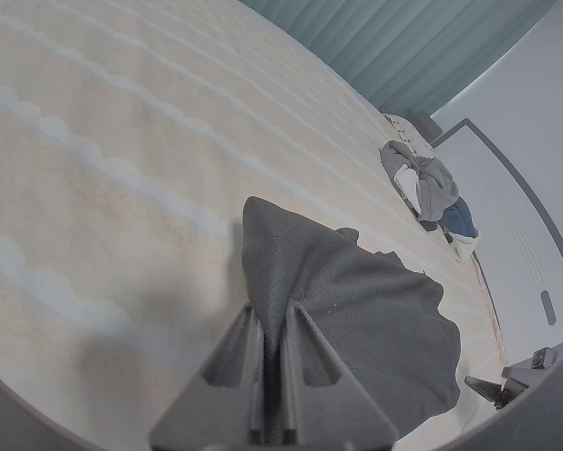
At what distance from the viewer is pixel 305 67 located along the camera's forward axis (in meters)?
0.547

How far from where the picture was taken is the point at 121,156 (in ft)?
0.360

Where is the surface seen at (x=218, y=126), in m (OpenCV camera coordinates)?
(-0.058, -0.091, 0.179)

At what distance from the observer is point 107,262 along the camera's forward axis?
0.282 feet

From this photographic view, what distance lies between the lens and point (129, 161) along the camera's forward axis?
0.112m

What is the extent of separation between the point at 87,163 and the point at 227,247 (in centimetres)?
10.2

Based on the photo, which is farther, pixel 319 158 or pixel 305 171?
pixel 319 158

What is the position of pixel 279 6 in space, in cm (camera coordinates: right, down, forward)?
(0.8, -133.8, 90.9)

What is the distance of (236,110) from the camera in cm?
20.7

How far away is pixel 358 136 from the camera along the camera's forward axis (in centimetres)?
46.7

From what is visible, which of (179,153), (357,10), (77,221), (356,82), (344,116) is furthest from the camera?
(356,82)

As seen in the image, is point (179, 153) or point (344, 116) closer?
point (179, 153)

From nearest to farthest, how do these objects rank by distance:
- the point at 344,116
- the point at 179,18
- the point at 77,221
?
1. the point at 77,221
2. the point at 179,18
3. the point at 344,116

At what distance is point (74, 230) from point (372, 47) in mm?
1713

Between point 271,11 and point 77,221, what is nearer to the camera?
point 77,221

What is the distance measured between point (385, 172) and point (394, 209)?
0.124m

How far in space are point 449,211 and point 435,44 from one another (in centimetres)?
135.8

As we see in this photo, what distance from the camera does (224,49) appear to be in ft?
0.883

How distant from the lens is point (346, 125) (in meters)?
0.450

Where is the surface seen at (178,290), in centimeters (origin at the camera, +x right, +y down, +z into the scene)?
(-5.3, 3.5, 10.5)

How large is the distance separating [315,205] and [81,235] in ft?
0.636

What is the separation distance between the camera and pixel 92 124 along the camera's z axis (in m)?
0.101

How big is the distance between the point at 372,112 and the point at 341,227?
36.54 inches
